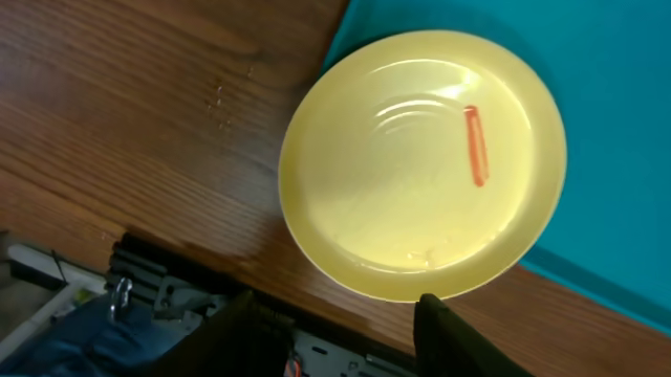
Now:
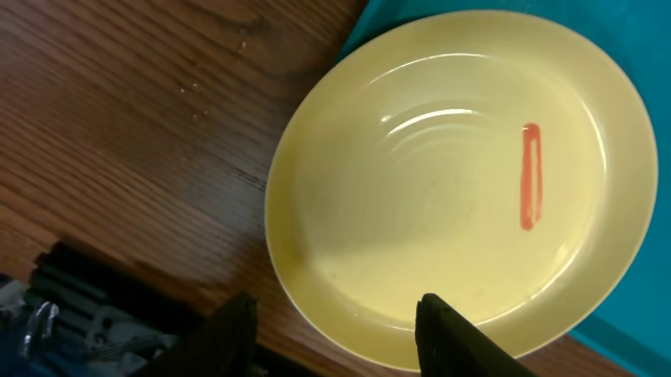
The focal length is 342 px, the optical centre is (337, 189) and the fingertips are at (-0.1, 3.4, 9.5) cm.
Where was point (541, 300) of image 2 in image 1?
[498, 240]
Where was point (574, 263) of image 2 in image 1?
[518, 210]
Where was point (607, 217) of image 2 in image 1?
[538, 173]
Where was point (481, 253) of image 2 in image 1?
[447, 207]
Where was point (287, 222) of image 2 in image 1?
[297, 197]
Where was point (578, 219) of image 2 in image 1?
[517, 175]
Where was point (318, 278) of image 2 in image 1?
[324, 238]
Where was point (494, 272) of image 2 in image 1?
[459, 221]
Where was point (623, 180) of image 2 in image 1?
[545, 145]
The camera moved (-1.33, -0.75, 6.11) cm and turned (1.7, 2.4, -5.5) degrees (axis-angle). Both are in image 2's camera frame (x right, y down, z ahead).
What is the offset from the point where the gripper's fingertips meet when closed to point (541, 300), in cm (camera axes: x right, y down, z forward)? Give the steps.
Same point in image 1: (498, 240)
Lens distortion: small
Corrected for the turn = (498, 240) rotated by (-1.7, -2.4, 5.5) degrees = (476, 264)
Shift in x = 476 − 541 = -65 px
Pixels from centre = 476 − 337 = 139 px
Depth = (focal length × move right − pixels from centre × move ahead) ÷ shift = (342 × (-1.33) − 139 × 6.11) ÷ (-65) = (-454.86 − 849.29) ÷ (-65) = -1304.15 ÷ (-65) = 20.1 cm
Right of the camera ≈ 12.2 cm
Down from the camera ≈ 6.6 cm
Offset = (right, down, depth) − fingertips = (12.2, 6.6, 20.1) − (-0.1, 3.4, 9.5) = (12.3, 3.2, 10.6) cm
Between the fingers? no
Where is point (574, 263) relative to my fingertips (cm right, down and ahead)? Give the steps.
Same point in image 1: (518, 210)
Lens distortion: small
Corrected for the turn = (518, 210) rotated by (-1.7, -2.4, 5.5) degrees = (497, 236)
Shift in x = 497 − 574 = -77 px
Pixels from centre = 497 − 337 = 160 px
Depth = (focal length × move right − pixels from centre × move ahead) ÷ shift = (342 × (-1.33) − 160 × 6.11) ÷ (-77) = (-454.86 − 977.6) ÷ (-77) = -1432.46 ÷ (-77) = 18.6 cm
Right of the camera = (x − centre x) × depth ÷ focal length = (574 − 337) × 18.6 ÷ 342 = 12.9 cm
Down from the camera = (y − centre y) × depth ÷ focal length = (263 − 189) × 18.6 ÷ 342 = 4.0 cm
Offset = (right, down, depth) − fingertips = (12.9, 4.0, 18.6) − (-0.1, 3.4, 9.5) = (13.0, 0.6, 9.1) cm
Between the fingers? no
